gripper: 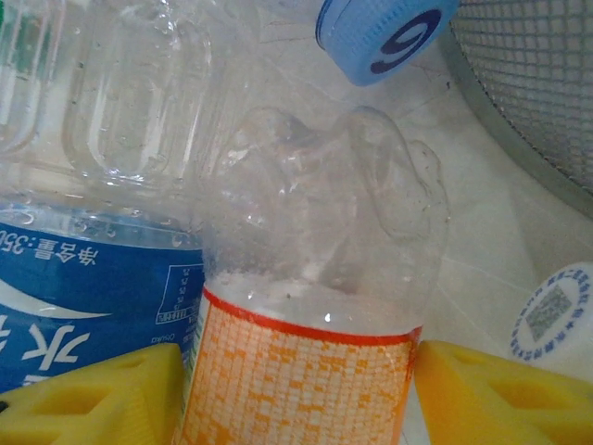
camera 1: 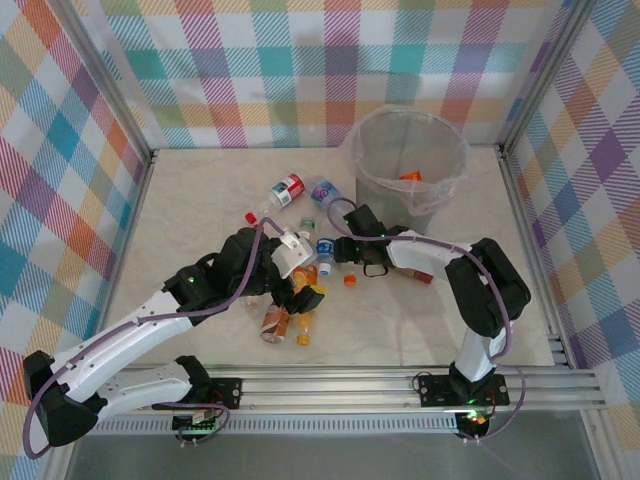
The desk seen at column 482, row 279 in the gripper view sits 112 millimeters from the camera.
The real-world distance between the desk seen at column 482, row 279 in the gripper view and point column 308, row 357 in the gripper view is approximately 72 millimeters.
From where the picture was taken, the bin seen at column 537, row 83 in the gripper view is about 78 millimeters away.
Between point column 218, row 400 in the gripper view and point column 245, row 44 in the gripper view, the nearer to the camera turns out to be point column 218, row 400 in the gripper view.
